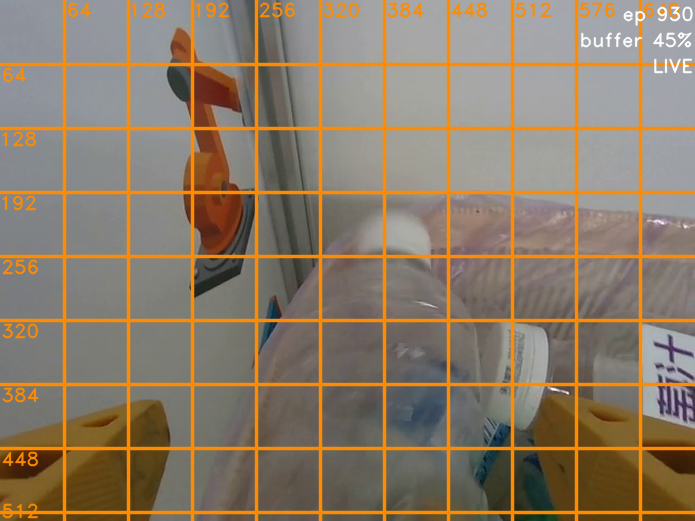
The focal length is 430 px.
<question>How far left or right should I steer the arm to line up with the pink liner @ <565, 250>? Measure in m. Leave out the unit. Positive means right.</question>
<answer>0.107</answer>
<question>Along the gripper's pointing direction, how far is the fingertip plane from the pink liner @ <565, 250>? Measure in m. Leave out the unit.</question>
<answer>0.125</answer>
